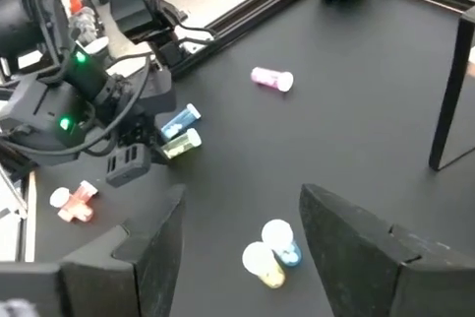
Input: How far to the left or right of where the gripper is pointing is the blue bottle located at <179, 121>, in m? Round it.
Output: About 0.06 m to the left.
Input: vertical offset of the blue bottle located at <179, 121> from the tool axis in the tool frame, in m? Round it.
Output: The TCP, moving up or down in the gripper's own frame to center on the blue bottle located at <179, 121>, needs to go 0.09 m down.
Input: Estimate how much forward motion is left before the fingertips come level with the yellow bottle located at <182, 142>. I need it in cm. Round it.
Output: Around 34 cm forward.
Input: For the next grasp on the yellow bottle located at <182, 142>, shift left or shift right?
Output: From what I can see, left.
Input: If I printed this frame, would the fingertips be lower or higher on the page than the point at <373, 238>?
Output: In the frame, the fingertips appear higher than the point at <373, 238>.
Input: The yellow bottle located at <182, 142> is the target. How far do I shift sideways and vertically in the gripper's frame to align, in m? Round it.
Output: It's 0.05 m to the left and 0.11 m down in the gripper's frame.
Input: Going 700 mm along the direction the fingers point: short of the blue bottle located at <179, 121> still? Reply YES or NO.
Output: NO
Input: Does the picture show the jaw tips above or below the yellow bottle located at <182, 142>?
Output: In the picture, the jaw tips are below the yellow bottle located at <182, 142>.
